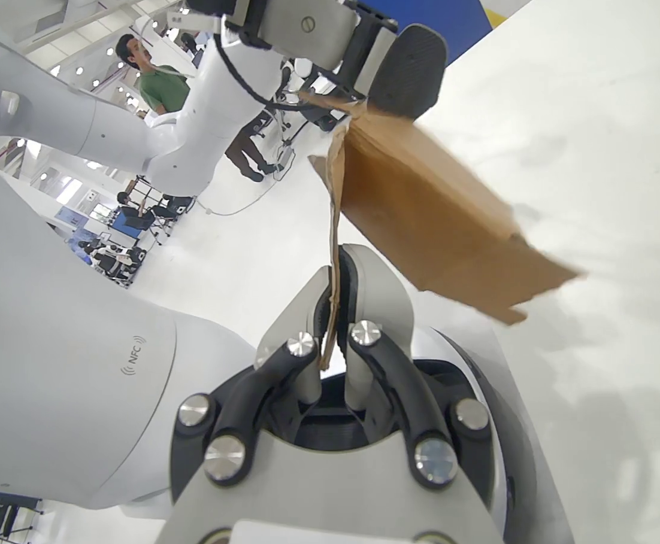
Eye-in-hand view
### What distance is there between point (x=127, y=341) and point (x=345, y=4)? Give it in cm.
32.6 cm

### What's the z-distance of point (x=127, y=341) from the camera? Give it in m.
0.260 m

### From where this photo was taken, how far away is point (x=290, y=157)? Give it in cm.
266.6 cm

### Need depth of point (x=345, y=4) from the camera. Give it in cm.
17.5 cm

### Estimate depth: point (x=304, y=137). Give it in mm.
2660 mm

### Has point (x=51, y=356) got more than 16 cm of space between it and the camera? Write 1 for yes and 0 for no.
1

